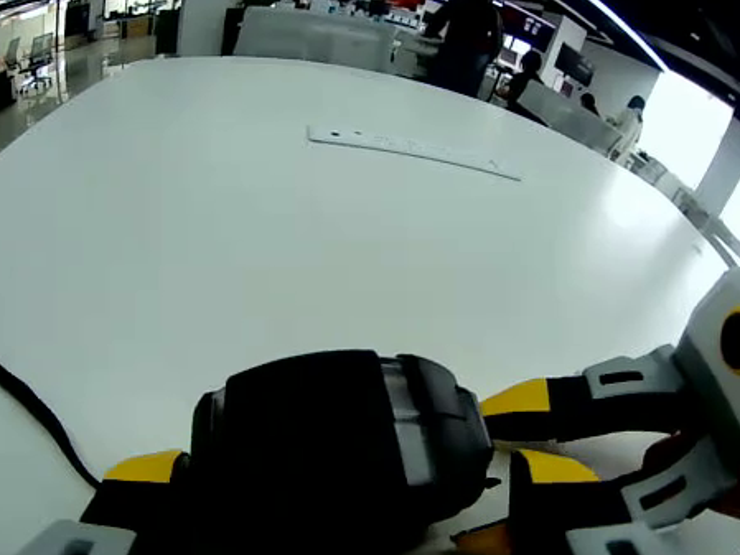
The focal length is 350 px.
* **the spot at column 599, row 218 depth (metres):** 0.47
* **further back: the case near column 323, row 458 or the spot at column 160, row 188:** spot at column 160, row 188
* **distance from camera to the spot at column 508, row 61 (metres):** 2.90
